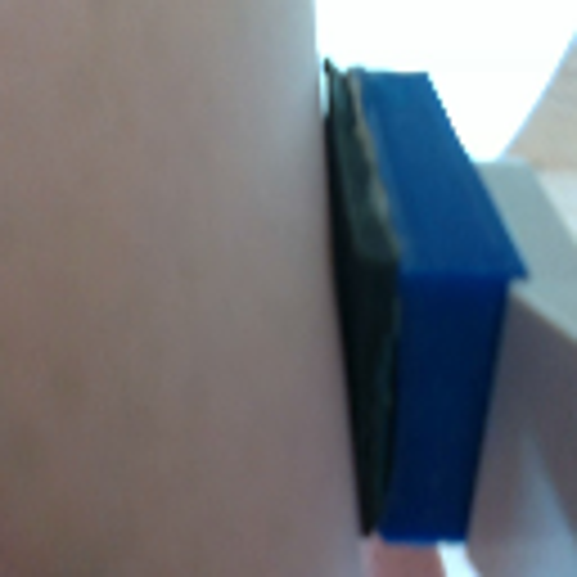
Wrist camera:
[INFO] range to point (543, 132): 103.5 cm.
